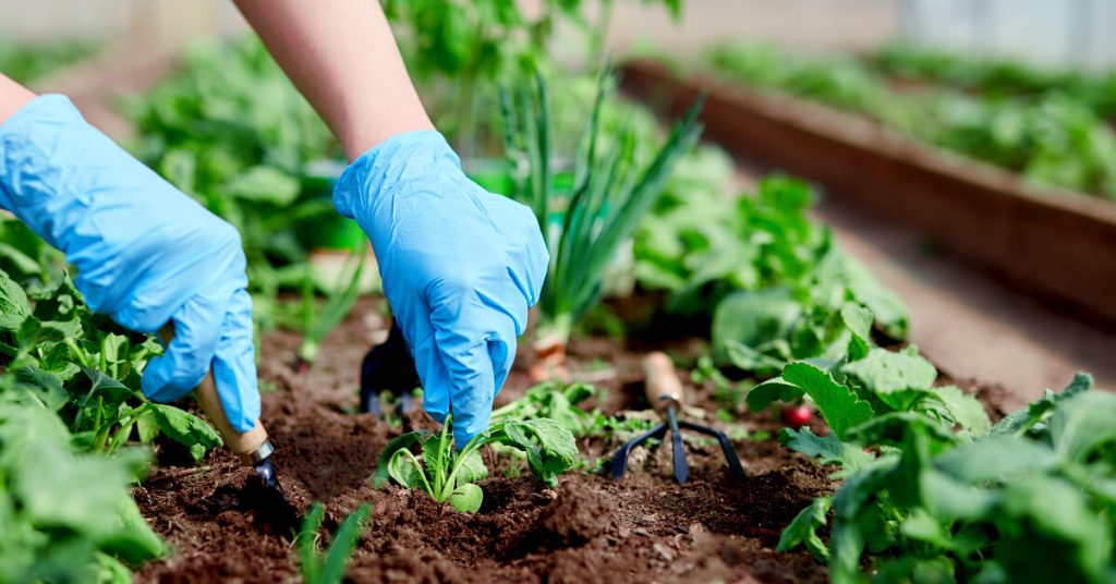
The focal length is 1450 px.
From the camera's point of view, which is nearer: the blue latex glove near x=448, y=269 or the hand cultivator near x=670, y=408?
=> The blue latex glove.
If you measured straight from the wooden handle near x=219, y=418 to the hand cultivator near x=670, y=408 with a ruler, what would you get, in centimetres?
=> Approx. 32.4 cm.
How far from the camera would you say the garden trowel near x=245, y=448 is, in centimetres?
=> Approx. 83.5 cm.
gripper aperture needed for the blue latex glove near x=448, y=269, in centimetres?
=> Approx. 9.9 cm.
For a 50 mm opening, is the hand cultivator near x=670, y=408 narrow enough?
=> No.
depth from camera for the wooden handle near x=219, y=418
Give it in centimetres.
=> Approx. 82.1 cm.
